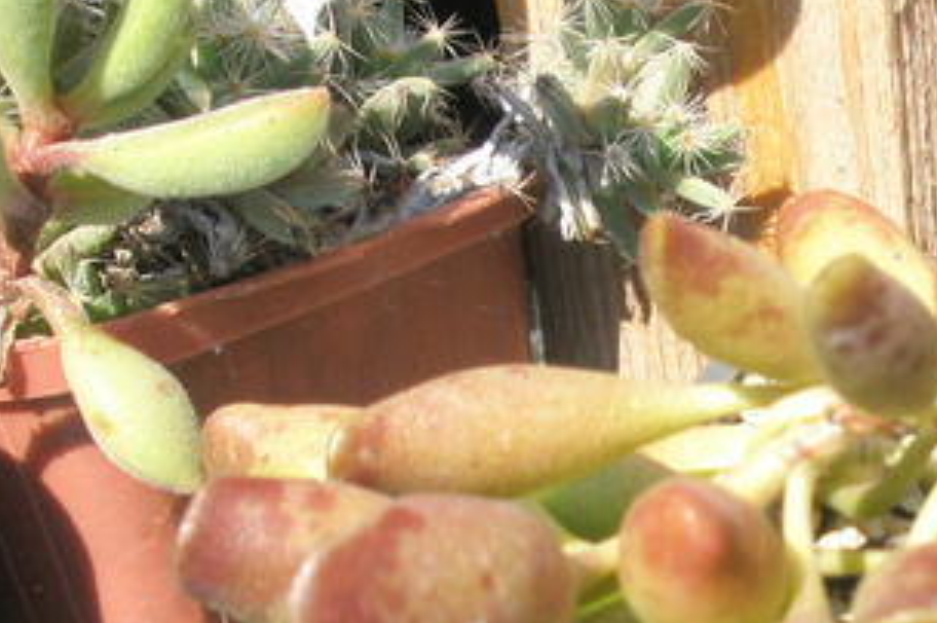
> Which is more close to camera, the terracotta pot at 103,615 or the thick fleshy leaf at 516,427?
thick fleshy leaf
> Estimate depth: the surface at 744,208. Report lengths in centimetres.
34.6
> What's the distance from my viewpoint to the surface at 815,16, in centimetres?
33.3
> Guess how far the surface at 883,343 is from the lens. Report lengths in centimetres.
18.6
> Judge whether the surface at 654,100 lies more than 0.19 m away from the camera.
yep
